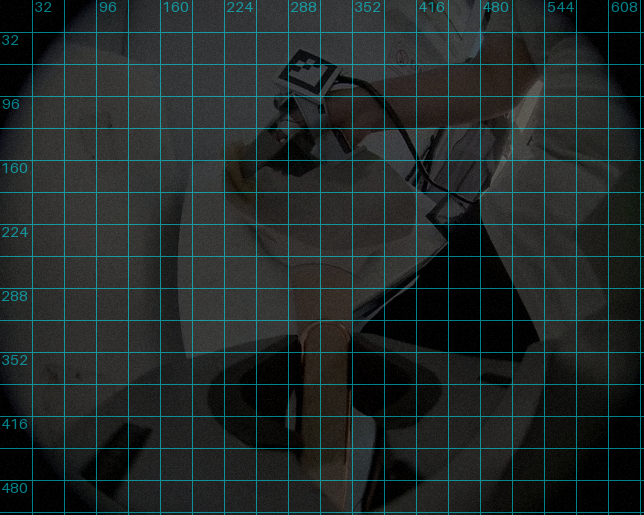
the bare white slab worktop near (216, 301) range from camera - 12.6 cm
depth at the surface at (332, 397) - 7.1 cm
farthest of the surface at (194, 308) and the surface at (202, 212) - the surface at (202, 212)
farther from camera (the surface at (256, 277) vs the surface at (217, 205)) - the surface at (217, 205)
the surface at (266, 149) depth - 16.5 cm
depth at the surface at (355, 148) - 18.8 cm
